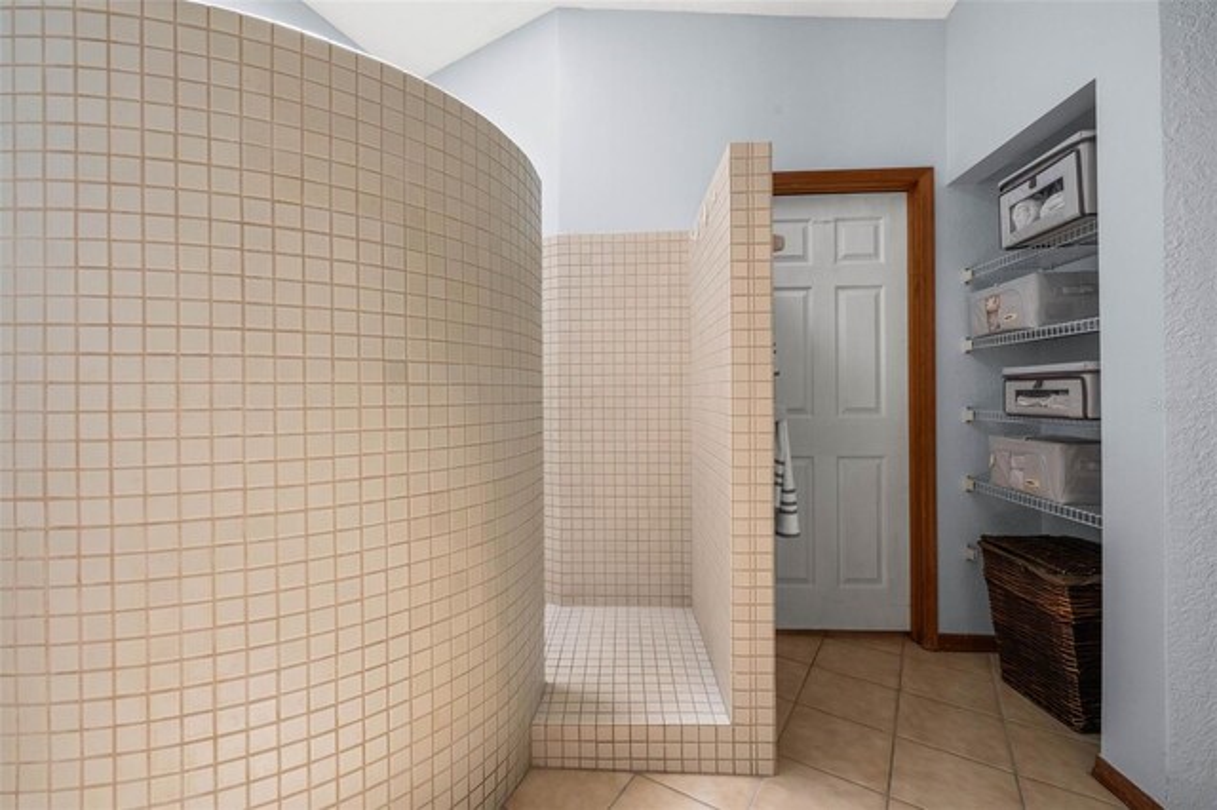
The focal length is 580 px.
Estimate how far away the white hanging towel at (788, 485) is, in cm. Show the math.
Edges: (781, 416), (788, 538)
Real span ~ 38.4 cm
Span in the image = sqrt((788 - 781)**2 + (538 - 416)**2) = 122 px
Depth = focal length * real span / span in the image = 580 * 38.4 / 122 = 182.6 cm
